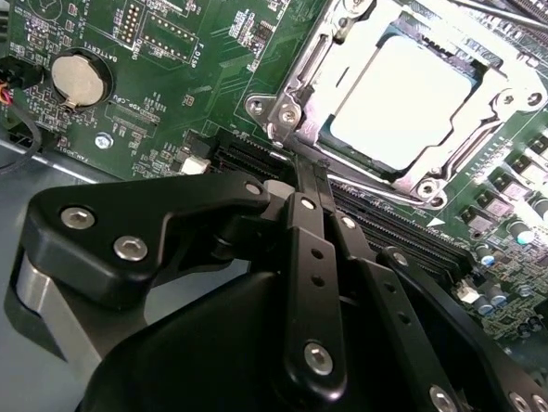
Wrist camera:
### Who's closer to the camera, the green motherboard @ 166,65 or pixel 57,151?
the green motherboard @ 166,65

